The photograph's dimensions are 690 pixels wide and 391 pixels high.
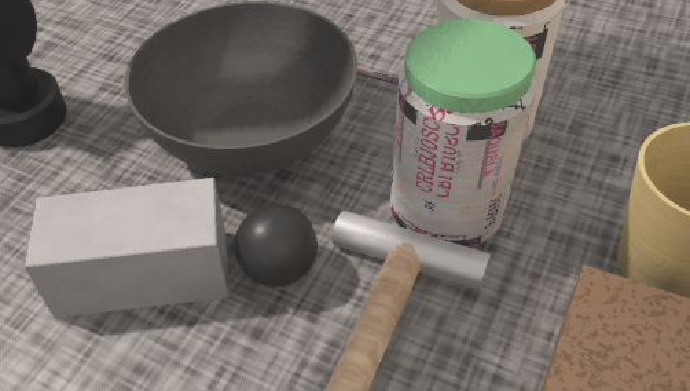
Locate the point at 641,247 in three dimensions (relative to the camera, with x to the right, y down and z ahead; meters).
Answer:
(0.192, 0.034, 0.481)

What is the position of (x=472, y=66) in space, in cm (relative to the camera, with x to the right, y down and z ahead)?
(7.6, -7.7, 44.5)

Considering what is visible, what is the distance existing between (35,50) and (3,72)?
14.9 centimetres

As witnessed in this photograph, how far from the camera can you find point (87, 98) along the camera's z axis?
0.658m

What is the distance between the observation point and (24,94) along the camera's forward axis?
59.7 cm

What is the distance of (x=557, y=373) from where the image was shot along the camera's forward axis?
428 millimetres

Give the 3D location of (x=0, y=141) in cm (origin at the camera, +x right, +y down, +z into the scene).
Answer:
(-30.2, -4.8, 60.5)

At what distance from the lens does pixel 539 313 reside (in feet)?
1.630

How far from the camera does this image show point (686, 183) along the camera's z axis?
0.511 metres

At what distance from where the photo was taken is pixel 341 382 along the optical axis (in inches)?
17.03

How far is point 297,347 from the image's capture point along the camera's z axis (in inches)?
18.80

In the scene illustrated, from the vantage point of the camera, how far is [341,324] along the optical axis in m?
0.490

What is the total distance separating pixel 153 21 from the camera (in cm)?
74.0
